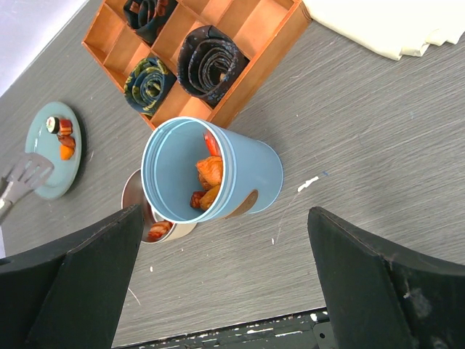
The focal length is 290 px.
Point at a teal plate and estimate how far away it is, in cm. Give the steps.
Location: (41, 142)
Edge pixels: (53, 102), (53, 198)
Apparent span = 198 - 102 = 96 px
Physical span ≈ 21.6 cm
Depth = focal length · physical span / apparent span = 290 · 21.6 / 96 = 65.2 cm
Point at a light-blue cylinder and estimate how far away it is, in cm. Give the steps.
Location: (252, 167)
Edge pixels: (212, 124), (212, 219)
Apparent span = 219 - 124 = 95 px
Physical span ≈ 8.9 cm
Depth = focal length · physical span / apparent span = 290 · 8.9 / 95 = 27.2 cm
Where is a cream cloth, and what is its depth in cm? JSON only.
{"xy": [394, 28], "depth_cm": 31.0}
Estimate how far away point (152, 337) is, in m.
0.492
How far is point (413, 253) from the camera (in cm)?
8.3
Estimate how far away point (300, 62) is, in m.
0.381
